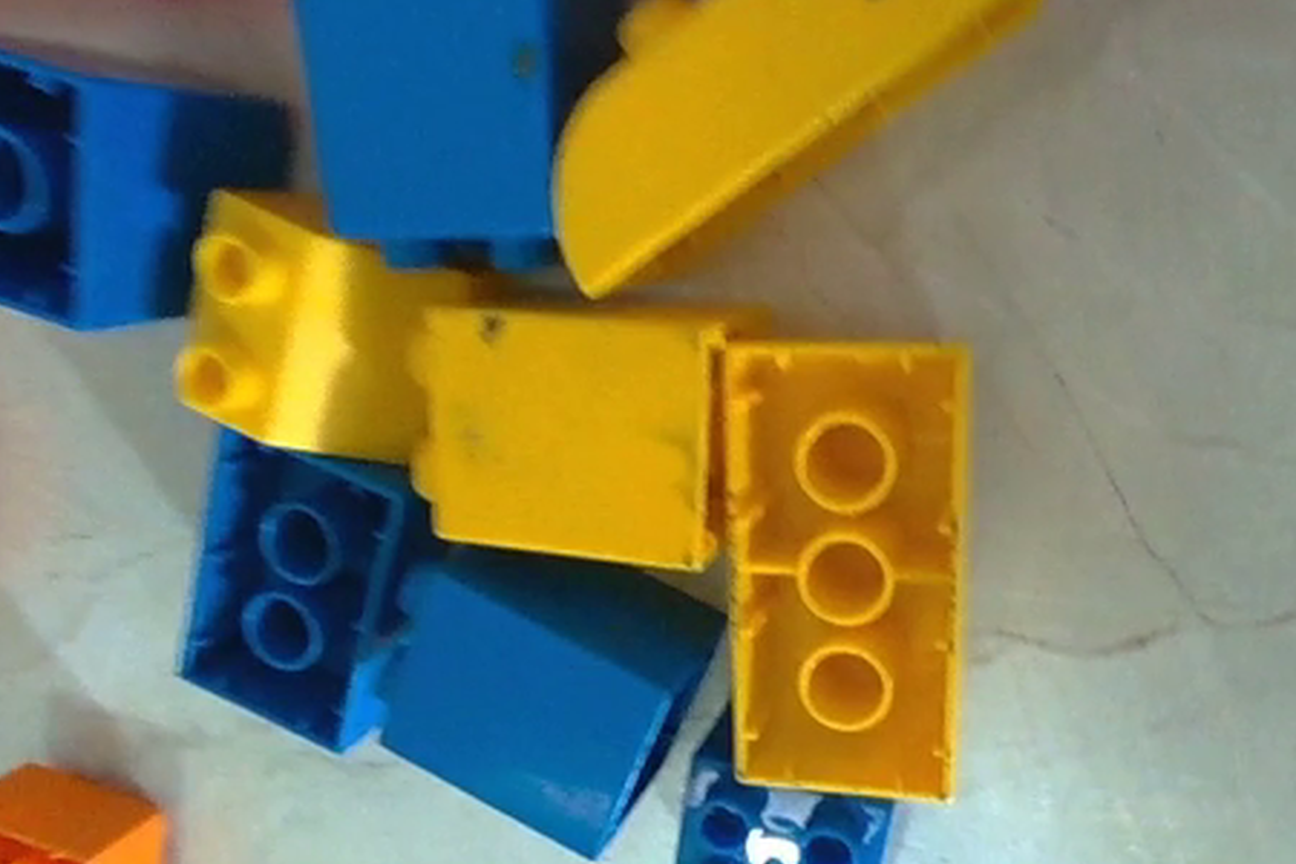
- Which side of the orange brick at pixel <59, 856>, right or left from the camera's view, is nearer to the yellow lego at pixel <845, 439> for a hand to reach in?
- right
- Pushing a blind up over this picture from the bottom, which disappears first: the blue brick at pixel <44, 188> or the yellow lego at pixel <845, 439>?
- the yellow lego
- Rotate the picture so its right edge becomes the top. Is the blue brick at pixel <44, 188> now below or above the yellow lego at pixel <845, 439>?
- below
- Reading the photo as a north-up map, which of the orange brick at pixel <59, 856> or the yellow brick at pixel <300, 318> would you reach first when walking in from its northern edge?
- the yellow brick
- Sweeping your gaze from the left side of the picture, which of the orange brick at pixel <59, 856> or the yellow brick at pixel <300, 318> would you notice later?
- the yellow brick
